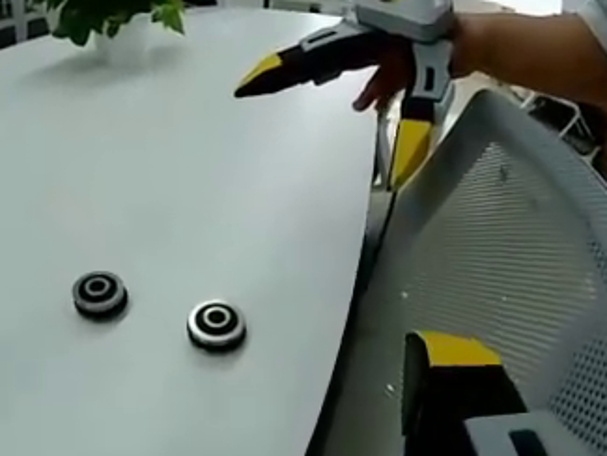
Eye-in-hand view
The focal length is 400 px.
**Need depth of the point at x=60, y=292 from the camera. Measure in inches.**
11.2 in

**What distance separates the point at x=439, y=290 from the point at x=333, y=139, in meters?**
0.350 m

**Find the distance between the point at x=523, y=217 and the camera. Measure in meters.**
0.245 m

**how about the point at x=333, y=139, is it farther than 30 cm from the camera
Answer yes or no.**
Yes

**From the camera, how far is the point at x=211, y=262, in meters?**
0.350 m

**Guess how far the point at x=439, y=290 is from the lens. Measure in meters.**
0.289 m

